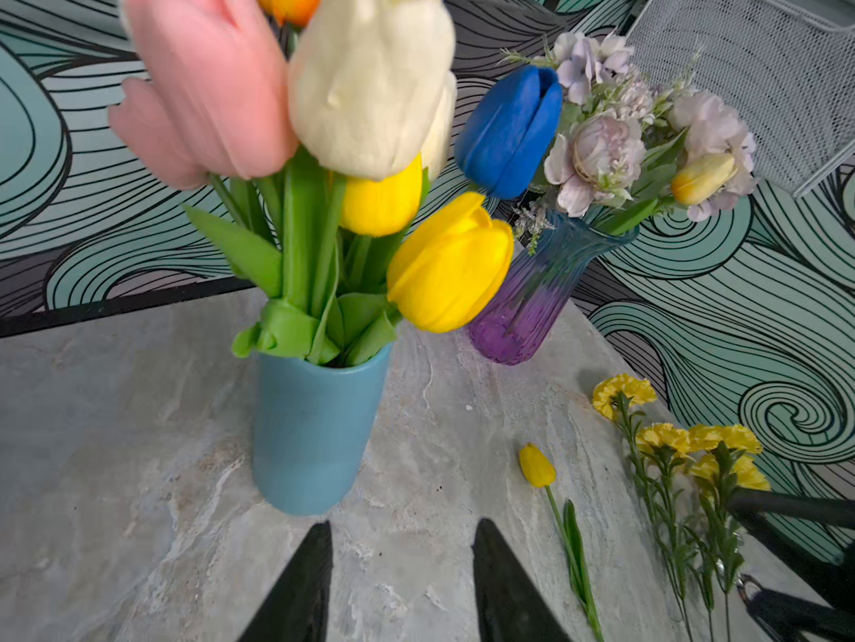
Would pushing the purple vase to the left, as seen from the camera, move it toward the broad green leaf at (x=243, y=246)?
yes

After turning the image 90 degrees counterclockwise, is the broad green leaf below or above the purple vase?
below

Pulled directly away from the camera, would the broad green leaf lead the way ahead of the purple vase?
no

